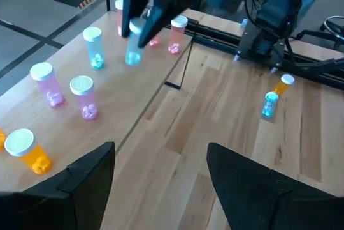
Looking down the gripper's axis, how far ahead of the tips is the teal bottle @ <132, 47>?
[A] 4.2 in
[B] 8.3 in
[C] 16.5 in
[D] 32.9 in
B
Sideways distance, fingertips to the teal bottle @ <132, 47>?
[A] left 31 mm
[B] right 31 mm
A
